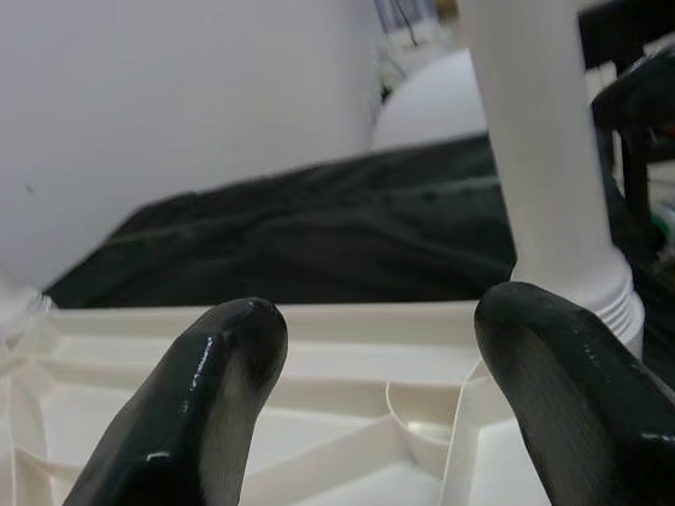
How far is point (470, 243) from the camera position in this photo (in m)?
0.344

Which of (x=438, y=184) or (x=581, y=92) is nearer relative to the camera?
(x=581, y=92)

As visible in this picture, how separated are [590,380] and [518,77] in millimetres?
134

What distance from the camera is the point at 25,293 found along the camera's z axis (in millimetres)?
489

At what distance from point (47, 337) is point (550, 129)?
46.4 cm

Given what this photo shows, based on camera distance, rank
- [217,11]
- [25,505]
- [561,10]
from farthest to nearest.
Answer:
1. [217,11]
2. [25,505]
3. [561,10]

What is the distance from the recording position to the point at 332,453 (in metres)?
0.233

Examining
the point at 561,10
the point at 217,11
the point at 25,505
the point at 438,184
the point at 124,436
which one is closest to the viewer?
the point at 124,436

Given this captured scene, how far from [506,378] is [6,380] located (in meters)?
0.472

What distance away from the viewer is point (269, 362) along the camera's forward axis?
9.2 centimetres

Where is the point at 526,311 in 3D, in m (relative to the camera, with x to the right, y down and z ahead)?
(0.033, 0.010, 0.084)

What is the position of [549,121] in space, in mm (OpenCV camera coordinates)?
(77, -48, 175)

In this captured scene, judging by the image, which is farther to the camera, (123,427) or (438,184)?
(438,184)

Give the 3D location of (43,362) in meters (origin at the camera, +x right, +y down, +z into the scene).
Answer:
(-0.260, 0.097, 0.435)

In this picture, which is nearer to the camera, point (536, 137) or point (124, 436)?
point (124, 436)

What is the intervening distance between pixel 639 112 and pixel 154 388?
0.611 feet

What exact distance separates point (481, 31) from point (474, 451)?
159mm

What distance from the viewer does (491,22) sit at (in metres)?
0.162

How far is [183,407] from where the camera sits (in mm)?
64

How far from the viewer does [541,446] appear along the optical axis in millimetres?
76

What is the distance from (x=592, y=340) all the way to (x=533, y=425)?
1.9 centimetres

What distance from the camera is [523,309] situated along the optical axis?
8.5 cm

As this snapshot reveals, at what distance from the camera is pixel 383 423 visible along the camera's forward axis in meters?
0.225
